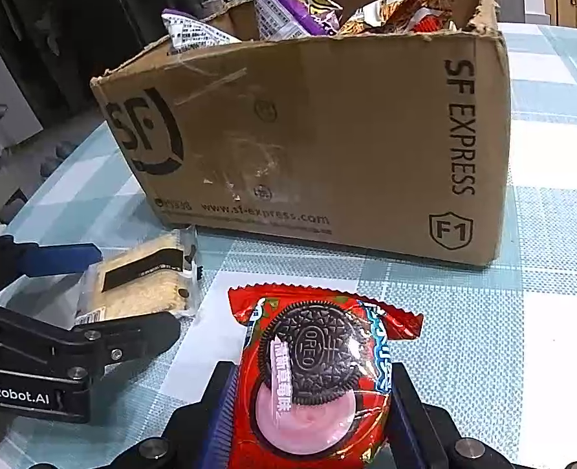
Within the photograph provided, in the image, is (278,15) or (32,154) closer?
(278,15)

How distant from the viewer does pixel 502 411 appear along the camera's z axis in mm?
113

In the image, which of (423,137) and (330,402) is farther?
(423,137)

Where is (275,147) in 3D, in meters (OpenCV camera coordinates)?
(-0.005, -0.035, 0.158)

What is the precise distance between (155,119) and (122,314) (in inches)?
3.79

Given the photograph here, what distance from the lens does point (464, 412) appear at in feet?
0.385

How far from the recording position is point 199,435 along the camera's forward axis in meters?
0.076

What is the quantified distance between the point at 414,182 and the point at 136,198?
23.3cm

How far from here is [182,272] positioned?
19.9 centimetres

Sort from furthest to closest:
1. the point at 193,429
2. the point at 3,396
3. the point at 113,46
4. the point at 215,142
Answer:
the point at 113,46 > the point at 215,142 > the point at 3,396 > the point at 193,429

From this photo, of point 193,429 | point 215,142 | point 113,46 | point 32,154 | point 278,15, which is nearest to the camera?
point 193,429

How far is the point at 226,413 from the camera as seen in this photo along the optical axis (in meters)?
0.088

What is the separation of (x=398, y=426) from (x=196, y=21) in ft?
0.647

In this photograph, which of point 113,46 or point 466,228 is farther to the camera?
point 113,46

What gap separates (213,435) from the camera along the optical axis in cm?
7.7

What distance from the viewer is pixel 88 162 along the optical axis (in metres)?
0.412

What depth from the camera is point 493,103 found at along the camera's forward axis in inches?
4.08

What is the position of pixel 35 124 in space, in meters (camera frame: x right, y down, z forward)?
(-1.923, -0.886, 2.497)

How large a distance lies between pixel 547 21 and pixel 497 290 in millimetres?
2138

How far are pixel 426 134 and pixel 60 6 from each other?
2449mm

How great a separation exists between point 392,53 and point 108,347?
148mm

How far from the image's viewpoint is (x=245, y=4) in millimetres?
269

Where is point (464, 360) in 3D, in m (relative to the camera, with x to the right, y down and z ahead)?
(0.065, 0.046, 0.131)
